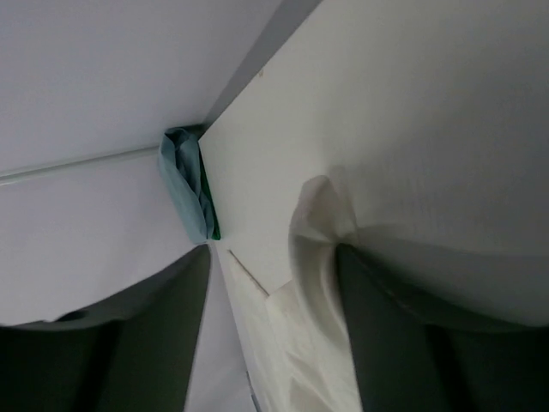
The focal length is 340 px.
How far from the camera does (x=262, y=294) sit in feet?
1.318

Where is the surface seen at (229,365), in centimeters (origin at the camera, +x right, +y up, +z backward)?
(-14.1, -47.3, -101.9)

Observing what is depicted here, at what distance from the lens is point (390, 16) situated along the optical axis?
0.100 meters

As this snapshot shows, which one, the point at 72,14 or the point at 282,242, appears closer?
the point at 72,14

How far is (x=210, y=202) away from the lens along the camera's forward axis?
2.248 ft

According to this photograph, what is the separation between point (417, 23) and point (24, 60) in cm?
23.6

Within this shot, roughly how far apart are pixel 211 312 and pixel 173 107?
26.91 inches

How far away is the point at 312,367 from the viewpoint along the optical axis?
0.196 m

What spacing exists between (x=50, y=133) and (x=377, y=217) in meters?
0.481

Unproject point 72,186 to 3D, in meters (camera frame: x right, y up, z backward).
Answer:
(-0.518, 0.061, -0.846)

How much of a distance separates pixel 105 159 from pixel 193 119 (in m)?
0.391

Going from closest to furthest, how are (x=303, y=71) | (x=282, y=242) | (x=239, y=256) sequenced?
1. (x=303, y=71)
2. (x=282, y=242)
3. (x=239, y=256)

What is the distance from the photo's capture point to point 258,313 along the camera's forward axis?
490 mm

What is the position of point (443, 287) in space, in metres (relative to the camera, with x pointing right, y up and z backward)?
(0.055, -0.025, -0.109)

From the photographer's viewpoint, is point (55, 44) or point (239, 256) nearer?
point (55, 44)

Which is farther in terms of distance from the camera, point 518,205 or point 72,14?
point 72,14

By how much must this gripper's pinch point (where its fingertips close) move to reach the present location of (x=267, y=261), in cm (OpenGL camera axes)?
(-0.7, -3.4, -18.8)

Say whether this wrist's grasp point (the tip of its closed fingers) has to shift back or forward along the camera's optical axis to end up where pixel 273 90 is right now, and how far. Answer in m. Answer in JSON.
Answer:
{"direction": "forward", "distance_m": 0.054}

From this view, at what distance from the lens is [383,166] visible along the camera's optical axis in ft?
0.399

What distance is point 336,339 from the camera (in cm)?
14.8

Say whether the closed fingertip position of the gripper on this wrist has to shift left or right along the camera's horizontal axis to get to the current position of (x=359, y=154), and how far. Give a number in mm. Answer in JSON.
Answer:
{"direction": "right", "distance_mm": 35}

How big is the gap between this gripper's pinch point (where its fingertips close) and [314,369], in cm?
9.1

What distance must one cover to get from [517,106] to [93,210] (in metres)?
0.953

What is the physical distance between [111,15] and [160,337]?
174mm

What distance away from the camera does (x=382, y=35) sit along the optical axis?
10.6cm

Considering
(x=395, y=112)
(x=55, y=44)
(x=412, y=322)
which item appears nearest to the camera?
(x=412, y=322)

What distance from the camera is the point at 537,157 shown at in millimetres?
72
